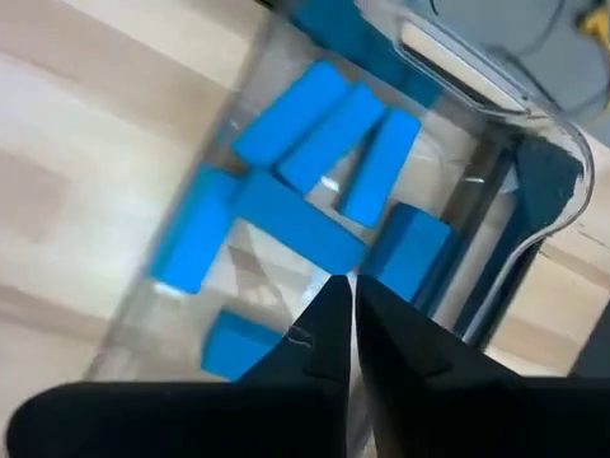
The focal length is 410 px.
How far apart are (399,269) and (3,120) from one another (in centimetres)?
24.4

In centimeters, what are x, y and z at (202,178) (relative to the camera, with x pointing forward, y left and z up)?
(24.5, 6.0, 3.0)

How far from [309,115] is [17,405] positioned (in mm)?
256

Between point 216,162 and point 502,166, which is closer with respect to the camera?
point 216,162

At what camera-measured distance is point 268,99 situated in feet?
0.84

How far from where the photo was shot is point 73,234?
25.0 cm

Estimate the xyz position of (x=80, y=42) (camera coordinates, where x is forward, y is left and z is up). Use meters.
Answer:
(0.230, 0.123, 0.103)

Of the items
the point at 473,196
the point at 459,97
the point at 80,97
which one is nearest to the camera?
the point at 80,97

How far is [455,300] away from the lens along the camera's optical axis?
12.05 inches

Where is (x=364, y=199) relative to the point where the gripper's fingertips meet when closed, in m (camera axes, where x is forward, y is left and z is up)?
(0.153, -0.023, 0.037)

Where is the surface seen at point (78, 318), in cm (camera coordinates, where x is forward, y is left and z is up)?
(26.1, 14.1, -5.6)

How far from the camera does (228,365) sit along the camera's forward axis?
0.826 ft

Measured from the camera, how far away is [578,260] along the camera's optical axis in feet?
1.05

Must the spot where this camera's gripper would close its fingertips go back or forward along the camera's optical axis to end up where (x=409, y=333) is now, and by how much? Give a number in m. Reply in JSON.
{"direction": "back", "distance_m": 0.036}

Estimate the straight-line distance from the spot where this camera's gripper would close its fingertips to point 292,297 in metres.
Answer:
0.18

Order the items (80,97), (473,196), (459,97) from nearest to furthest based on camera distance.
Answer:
1. (80,97)
2. (459,97)
3. (473,196)

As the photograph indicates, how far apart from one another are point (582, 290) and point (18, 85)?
0.42 m

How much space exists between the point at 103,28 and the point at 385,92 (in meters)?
0.17

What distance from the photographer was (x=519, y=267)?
297 millimetres

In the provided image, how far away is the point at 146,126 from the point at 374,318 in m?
0.21

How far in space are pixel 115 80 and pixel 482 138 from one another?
9.32 inches

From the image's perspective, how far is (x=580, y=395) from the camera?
3.4 centimetres

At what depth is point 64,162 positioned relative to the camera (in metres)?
0.24

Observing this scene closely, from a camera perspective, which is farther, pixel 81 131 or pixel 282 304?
pixel 282 304

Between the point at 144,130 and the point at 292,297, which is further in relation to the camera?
the point at 292,297

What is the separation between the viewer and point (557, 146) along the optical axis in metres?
0.28

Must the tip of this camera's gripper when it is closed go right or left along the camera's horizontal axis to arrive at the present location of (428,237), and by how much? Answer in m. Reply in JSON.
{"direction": "right", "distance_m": 0.065}
